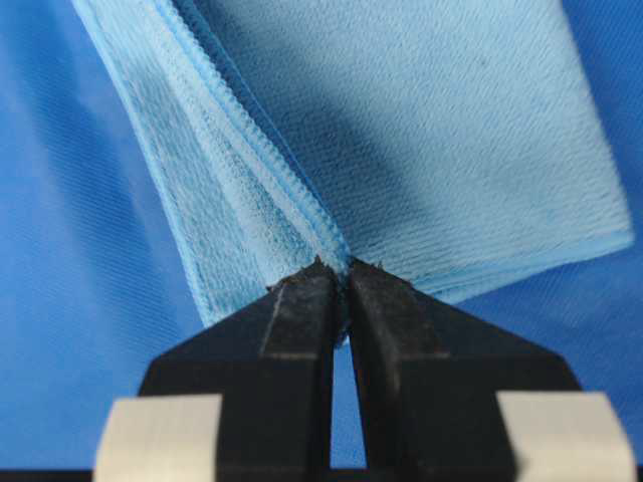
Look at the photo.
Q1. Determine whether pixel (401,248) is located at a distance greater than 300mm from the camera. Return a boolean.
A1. false

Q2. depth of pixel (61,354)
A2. 207mm

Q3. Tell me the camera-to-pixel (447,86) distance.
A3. 183mm

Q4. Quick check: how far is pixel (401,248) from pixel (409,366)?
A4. 99mm

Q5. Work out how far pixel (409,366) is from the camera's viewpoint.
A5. 85mm

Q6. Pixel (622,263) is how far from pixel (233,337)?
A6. 139mm

